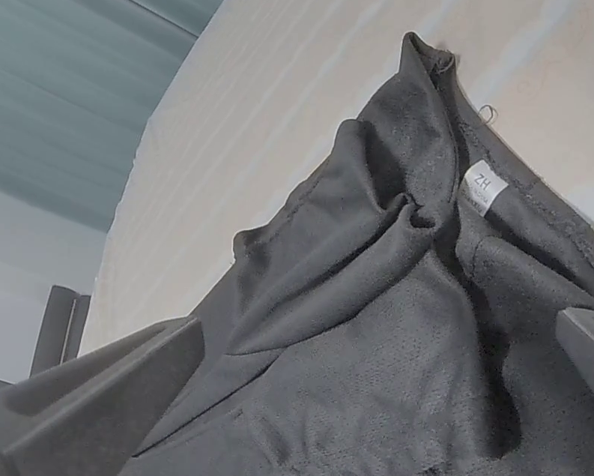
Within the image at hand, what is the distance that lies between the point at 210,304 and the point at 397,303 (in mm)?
199

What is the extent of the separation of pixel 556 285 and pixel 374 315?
78mm

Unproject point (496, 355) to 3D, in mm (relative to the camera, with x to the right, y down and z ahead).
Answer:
(62, 41, 118)

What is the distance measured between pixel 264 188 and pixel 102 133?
6.530 ft

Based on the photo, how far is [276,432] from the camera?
20.2cm

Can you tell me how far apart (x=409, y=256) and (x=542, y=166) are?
6.2 cm

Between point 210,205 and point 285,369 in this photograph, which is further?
point 210,205

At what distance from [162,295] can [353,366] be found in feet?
1.249

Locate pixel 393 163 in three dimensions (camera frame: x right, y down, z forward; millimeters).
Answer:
(45, -34, 176)

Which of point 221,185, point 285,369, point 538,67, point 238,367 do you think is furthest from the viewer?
point 221,185

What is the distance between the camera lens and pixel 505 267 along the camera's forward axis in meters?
0.118

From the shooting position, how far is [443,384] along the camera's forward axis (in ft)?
0.417

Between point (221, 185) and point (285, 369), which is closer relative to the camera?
point (285, 369)

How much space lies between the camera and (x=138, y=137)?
6.587ft

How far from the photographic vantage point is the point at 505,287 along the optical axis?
0.388 ft

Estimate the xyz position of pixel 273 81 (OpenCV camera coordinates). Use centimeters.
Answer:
(-2.9, -16.5, 39.8)

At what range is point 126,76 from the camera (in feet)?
5.584

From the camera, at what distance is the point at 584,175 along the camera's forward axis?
0.109 m

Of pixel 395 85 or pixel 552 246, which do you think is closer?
pixel 552 246

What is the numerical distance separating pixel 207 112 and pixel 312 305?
0.508 meters

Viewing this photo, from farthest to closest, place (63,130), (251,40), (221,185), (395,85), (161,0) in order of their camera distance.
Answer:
(63,130) → (161,0) → (251,40) → (221,185) → (395,85)

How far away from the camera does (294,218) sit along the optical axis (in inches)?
9.27

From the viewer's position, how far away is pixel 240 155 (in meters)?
0.411
